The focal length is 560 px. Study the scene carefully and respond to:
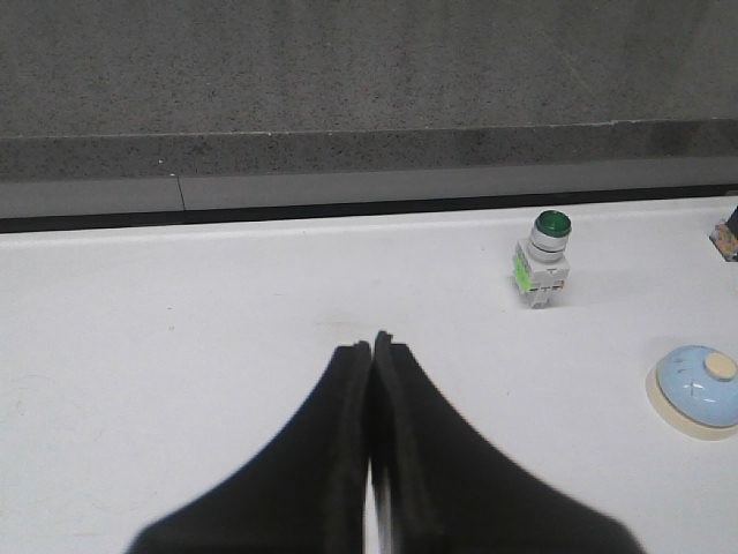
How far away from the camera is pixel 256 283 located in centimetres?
46.1

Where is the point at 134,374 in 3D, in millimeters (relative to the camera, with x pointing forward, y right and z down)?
(395, -164, 85)

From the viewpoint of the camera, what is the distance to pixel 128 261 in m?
0.471

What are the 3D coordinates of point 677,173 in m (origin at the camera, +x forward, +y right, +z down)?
(0.545, 0.294, -0.074)

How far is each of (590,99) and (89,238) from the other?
0.453m

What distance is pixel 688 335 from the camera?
0.439 meters

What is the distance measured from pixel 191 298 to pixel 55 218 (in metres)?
0.157

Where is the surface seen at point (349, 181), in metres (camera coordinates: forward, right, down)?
(0.504, -0.018, -0.062)

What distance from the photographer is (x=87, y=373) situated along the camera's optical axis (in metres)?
0.394

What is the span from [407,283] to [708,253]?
0.892 ft

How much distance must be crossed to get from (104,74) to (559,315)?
43.7 cm

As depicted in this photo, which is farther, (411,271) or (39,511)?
(411,271)

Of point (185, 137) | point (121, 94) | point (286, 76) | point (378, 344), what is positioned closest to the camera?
point (378, 344)

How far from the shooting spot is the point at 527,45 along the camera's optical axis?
1.919ft

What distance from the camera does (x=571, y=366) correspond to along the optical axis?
416 millimetres

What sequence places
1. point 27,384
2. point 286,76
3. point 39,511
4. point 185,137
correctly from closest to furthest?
1. point 39,511
2. point 27,384
3. point 185,137
4. point 286,76

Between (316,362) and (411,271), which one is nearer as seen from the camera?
(316,362)

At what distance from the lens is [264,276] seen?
466 mm

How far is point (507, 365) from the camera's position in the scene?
41.5cm

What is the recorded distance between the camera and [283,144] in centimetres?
45.4

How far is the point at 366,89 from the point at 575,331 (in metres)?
0.271

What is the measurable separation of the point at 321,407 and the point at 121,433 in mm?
325

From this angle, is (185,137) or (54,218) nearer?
(185,137)
